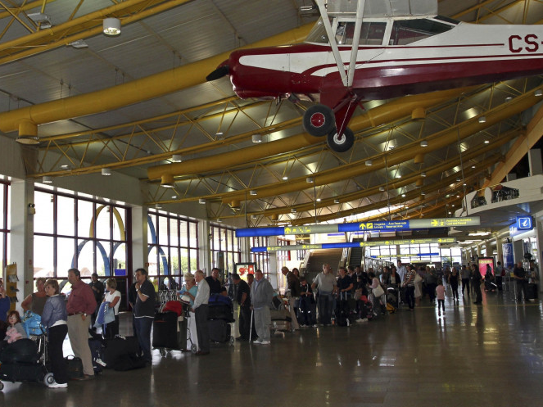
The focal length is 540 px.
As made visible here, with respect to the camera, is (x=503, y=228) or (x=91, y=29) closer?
(x=91, y=29)

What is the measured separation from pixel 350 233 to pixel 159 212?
2622 cm

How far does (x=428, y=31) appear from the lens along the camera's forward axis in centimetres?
594

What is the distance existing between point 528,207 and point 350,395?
20.3m

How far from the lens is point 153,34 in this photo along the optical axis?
12.3 meters

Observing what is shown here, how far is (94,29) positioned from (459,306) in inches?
602

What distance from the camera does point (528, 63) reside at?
232 inches

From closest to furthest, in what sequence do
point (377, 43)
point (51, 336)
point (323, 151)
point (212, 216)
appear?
point (377, 43) → point (51, 336) → point (323, 151) → point (212, 216)

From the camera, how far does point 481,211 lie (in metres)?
23.8

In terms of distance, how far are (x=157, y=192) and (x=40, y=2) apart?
55.9 feet

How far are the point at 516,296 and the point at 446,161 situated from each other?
8.79m

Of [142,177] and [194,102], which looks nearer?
[194,102]

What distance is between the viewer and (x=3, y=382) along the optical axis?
811cm

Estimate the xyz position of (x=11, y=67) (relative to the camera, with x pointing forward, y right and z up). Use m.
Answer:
(13.18, -6.35, 3.33)

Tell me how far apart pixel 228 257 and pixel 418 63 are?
31936 mm

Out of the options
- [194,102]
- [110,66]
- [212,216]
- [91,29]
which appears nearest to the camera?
[91,29]

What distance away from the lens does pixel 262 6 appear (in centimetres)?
1178

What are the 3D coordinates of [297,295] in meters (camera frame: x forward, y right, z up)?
(13.90, 0.68, -2.37)

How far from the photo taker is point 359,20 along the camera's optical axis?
528 cm

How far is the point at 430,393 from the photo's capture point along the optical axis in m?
6.06

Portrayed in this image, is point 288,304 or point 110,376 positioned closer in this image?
point 110,376

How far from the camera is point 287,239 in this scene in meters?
52.3

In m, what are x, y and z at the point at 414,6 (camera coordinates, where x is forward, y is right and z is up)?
(5.82, 1.54, 2.12)
